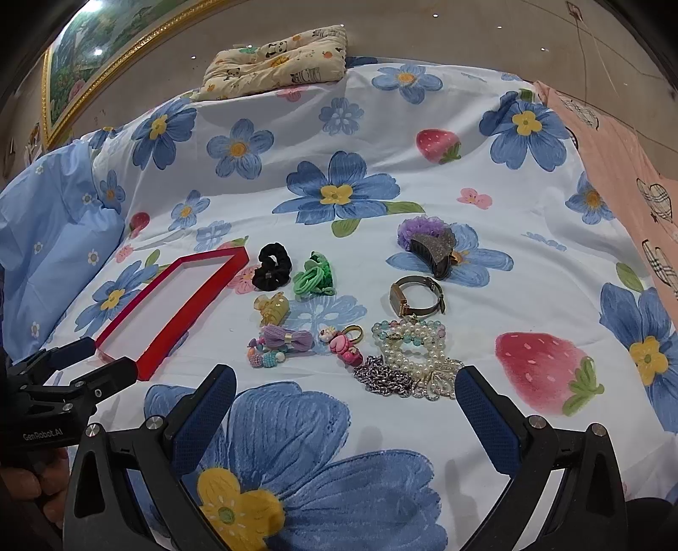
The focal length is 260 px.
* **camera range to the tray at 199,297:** 13.3 inches.
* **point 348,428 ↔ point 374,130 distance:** 25.0 inches.
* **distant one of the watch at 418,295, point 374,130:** Point 374,130.
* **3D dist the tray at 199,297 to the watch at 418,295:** 11.8 inches.
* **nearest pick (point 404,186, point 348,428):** Point 348,428.
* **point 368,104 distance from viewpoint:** 20.9 inches.
